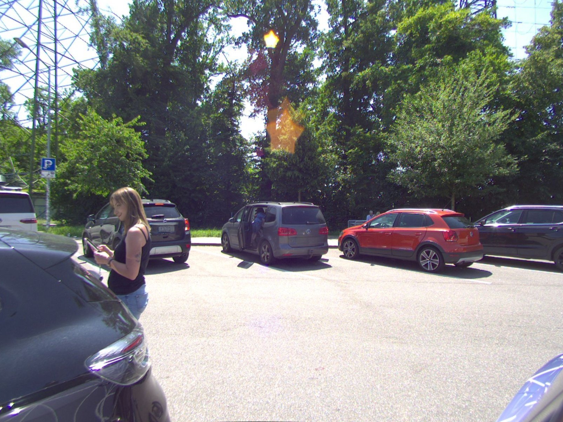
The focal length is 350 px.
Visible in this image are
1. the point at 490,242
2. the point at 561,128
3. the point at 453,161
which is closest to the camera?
the point at 490,242

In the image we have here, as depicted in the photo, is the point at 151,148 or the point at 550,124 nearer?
the point at 550,124

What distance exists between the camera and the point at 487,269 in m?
8.87

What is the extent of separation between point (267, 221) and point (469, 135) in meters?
13.4

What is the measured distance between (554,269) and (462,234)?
2722mm

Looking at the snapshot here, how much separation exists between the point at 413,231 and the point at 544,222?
3.39 meters

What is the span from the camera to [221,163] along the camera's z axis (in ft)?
91.3

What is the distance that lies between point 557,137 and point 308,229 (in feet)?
67.6

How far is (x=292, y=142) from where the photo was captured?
1846cm

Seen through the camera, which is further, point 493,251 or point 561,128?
point 561,128

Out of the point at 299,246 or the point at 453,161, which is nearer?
the point at 299,246

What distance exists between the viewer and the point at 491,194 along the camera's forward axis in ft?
68.3

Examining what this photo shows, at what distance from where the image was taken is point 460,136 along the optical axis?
16.5 m

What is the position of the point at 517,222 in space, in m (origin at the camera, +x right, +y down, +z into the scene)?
(6.28, 0.30, 9.75)

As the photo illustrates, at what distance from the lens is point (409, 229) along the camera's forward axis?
901 centimetres

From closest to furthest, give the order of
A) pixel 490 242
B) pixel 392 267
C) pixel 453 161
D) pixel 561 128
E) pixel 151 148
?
pixel 392 267, pixel 490 242, pixel 453 161, pixel 561 128, pixel 151 148

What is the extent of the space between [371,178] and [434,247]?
16810 mm

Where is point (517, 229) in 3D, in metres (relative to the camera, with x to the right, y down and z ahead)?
(6.25, 0.47, 9.70)

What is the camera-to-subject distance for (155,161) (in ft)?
83.2

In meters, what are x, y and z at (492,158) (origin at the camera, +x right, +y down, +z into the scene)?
(10.15, -2.46, 17.52)

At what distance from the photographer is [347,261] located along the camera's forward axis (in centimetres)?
981

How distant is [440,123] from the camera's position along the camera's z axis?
18968mm

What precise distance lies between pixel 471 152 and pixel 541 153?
752cm
